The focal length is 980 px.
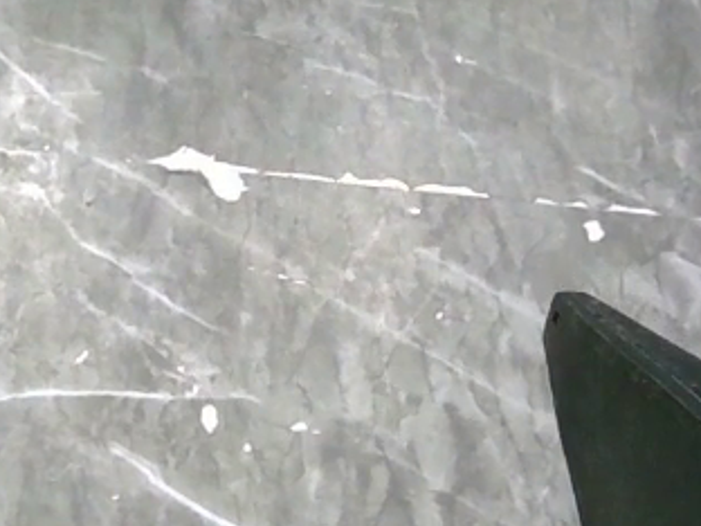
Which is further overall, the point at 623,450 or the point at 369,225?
the point at 369,225

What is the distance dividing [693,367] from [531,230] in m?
0.227

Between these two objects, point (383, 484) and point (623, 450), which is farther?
point (383, 484)

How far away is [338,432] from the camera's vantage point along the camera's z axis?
0.317 metres

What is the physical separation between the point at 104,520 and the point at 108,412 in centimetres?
3.3

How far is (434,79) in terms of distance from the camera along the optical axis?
1.134 feet

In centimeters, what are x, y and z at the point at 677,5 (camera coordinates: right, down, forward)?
(11.9, -9.4, 35.6)

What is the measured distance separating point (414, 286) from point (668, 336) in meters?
0.085

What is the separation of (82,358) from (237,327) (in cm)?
5.2

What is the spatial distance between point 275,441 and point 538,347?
91 millimetres

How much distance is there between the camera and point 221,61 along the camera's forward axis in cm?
34.4

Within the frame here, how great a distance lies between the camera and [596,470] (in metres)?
0.127

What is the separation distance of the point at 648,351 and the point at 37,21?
11.45 inches

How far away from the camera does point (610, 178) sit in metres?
0.340

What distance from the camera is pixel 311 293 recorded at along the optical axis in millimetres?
327

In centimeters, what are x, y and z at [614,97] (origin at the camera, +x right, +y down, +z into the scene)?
(9.3, -5.9, 34.7)

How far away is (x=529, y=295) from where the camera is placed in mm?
330

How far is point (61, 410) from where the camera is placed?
0.315 meters

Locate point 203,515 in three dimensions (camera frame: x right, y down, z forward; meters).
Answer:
(-0.047, 0.079, 0.310)

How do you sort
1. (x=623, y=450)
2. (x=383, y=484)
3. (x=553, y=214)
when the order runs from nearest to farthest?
(x=623, y=450), (x=383, y=484), (x=553, y=214)

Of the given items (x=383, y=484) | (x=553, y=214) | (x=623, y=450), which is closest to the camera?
(x=623, y=450)

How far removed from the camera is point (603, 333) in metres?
0.124
